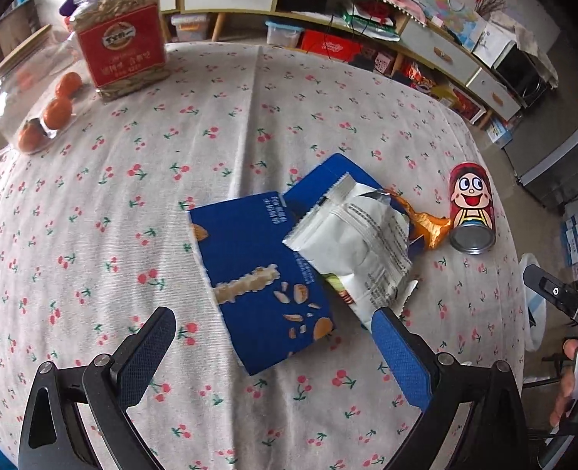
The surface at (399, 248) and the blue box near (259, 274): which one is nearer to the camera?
The closer one is the blue box near (259, 274).
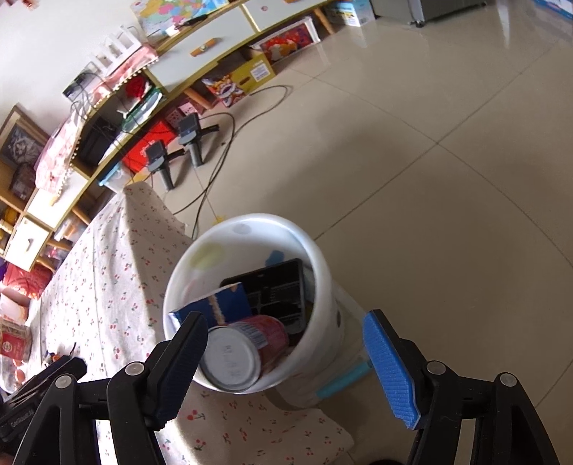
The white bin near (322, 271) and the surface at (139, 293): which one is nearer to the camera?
The closer one is the white bin near (322, 271).
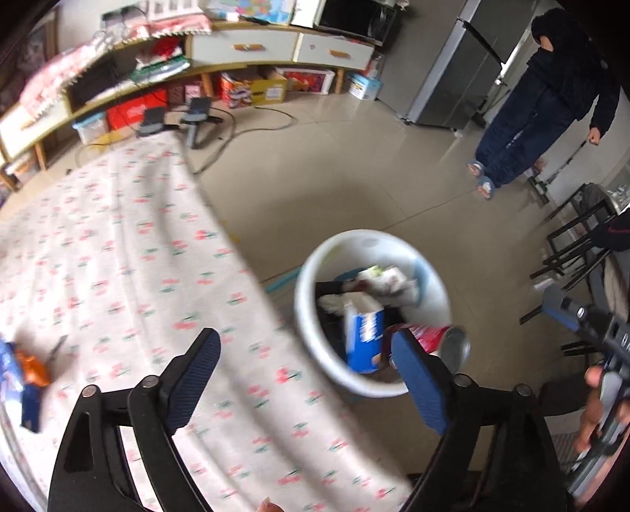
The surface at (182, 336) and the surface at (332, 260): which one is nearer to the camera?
The closer one is the surface at (182, 336).
